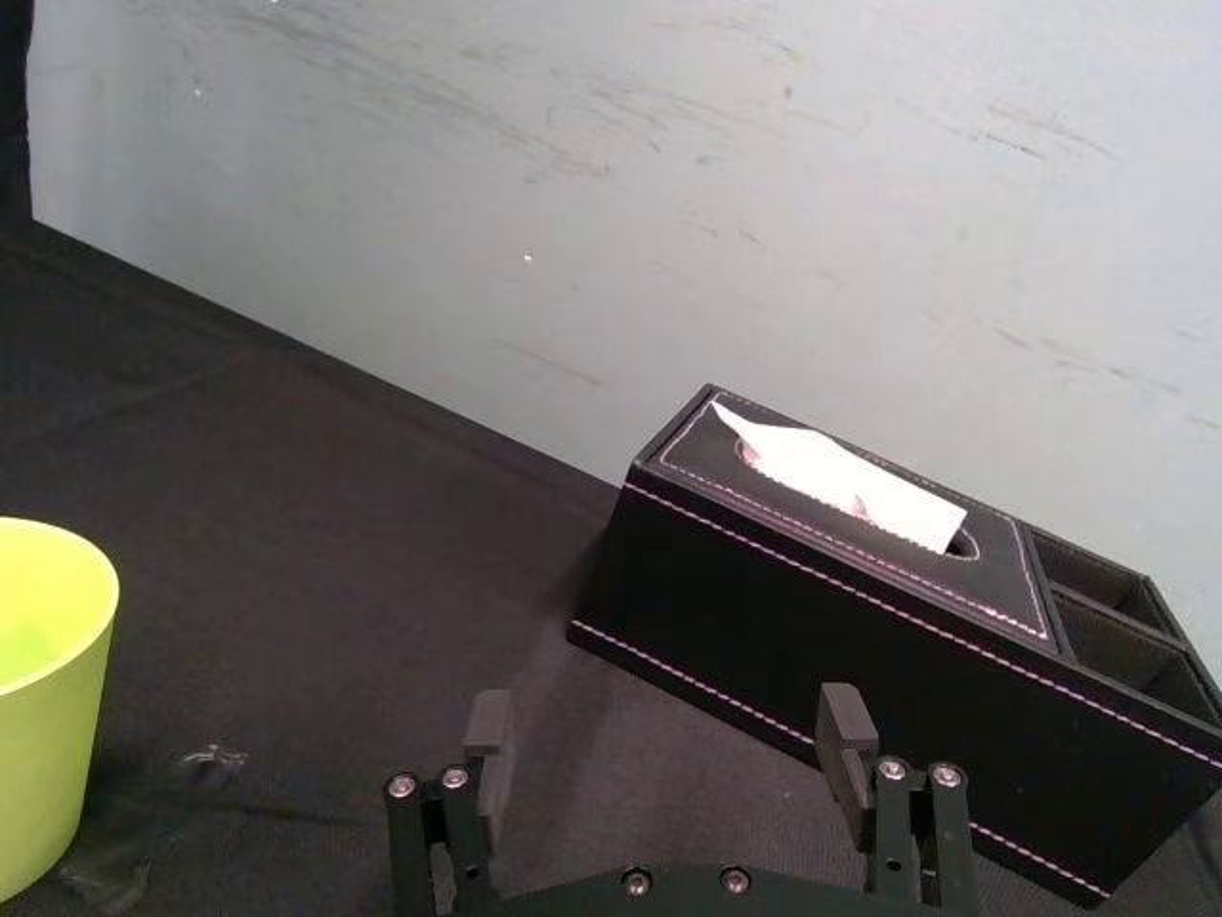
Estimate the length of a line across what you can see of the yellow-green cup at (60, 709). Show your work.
Actual span: about 8.9 cm
Edges: (60, 528), (60, 858)
Span in pixels = 858 - 528 = 330 px
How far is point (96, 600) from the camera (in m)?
0.182
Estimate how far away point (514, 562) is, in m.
0.376
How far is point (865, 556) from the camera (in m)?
0.290
